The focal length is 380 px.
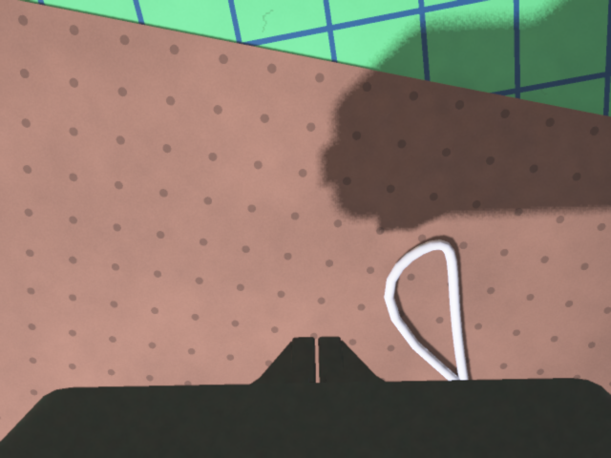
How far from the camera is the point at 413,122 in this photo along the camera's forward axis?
16.8 centimetres

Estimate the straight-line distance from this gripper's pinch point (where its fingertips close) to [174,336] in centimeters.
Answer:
9.7

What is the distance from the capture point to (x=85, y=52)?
16.0 centimetres

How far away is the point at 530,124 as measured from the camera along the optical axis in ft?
0.551

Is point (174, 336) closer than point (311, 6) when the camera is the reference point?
No

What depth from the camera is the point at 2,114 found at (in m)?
0.167

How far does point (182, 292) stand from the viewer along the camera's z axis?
0.628ft

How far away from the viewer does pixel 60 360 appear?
0.203 metres

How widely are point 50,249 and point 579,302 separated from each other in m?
0.265

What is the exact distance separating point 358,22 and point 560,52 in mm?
87

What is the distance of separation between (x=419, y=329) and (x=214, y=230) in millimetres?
116

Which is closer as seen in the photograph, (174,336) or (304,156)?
(304,156)

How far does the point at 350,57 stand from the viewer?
0.531ft

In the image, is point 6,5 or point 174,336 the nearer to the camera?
point 6,5

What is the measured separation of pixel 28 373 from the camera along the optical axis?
205mm

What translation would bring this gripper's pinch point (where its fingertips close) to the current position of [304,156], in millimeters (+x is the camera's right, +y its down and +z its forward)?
(-5, -76, 36)

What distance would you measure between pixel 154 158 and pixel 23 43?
2.70 inches

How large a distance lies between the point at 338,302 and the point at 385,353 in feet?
0.129

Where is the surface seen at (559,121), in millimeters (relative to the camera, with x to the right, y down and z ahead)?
(112, -47, 168)

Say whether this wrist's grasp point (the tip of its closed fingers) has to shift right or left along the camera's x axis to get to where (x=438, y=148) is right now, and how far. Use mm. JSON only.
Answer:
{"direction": "right", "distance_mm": 56}

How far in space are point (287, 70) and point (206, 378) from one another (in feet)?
0.532

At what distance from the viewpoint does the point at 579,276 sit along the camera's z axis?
189 mm

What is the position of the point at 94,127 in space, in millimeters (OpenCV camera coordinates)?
(-94, -45, 168)

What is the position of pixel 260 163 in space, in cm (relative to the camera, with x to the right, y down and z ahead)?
(-2.1, -3.0, 17.3)
